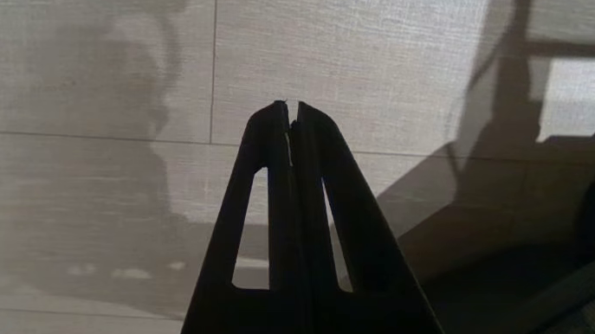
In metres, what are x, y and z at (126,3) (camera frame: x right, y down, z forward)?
(-0.139, -0.134, 0.445)

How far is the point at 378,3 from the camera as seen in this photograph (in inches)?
18.15

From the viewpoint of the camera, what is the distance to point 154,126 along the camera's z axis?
0.492m

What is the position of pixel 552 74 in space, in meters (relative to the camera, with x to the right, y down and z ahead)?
(0.215, -0.079, 0.499)

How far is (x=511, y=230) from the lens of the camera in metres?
0.563

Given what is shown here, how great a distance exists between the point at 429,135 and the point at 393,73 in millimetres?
69

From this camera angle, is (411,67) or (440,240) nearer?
(411,67)

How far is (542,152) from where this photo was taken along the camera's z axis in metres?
0.530

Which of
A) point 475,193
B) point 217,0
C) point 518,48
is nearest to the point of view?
point 217,0

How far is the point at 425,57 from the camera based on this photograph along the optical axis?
1.589ft

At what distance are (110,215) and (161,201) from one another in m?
0.053

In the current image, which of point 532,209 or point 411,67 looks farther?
point 532,209

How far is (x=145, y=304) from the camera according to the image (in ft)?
1.881

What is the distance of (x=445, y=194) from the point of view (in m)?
0.542

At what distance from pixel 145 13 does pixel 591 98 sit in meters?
0.389

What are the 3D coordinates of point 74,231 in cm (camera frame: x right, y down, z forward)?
(-21.6, 6.3, 53.2)

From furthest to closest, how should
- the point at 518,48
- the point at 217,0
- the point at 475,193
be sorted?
the point at 475,193, the point at 518,48, the point at 217,0

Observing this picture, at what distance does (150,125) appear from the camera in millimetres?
491

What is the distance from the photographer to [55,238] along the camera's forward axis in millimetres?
534

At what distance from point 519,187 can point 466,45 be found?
0.150 m

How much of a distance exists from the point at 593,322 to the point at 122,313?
0.428 m

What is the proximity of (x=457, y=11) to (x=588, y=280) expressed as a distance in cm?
22.7

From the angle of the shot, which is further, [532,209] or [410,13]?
[532,209]
